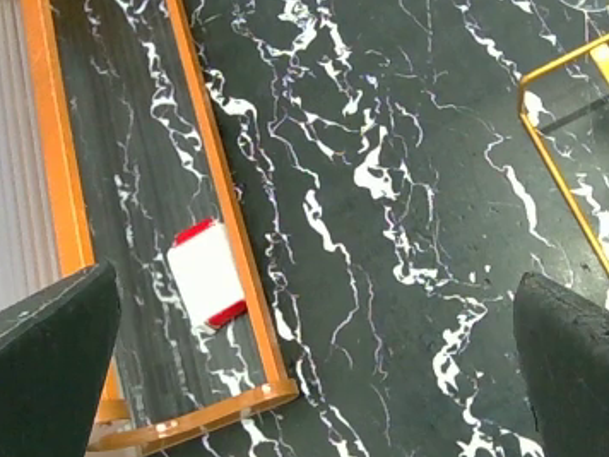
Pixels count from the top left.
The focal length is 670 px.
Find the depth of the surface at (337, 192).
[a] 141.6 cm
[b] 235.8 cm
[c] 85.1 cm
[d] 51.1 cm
[d] 51.1 cm
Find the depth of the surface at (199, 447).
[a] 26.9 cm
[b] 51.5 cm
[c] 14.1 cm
[b] 51.5 cm
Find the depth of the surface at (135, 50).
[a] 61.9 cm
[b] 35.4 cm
[a] 61.9 cm
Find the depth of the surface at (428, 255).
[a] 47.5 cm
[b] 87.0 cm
[a] 47.5 cm
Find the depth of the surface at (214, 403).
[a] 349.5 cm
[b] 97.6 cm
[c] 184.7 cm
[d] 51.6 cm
[d] 51.6 cm
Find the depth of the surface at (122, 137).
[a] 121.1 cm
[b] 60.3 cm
[b] 60.3 cm
